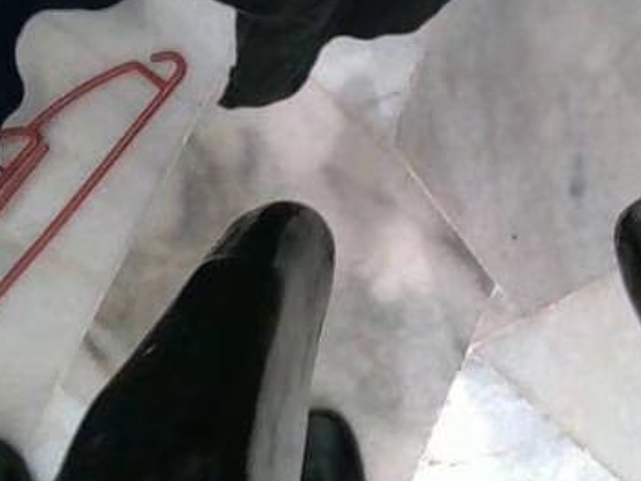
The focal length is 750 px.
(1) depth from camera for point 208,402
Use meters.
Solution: 0.063
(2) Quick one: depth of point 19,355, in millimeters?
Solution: 682
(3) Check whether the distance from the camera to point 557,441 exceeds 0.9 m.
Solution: No
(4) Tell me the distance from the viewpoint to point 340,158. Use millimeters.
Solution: 677
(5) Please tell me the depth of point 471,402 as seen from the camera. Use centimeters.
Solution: 65.2
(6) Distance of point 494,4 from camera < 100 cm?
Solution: Yes
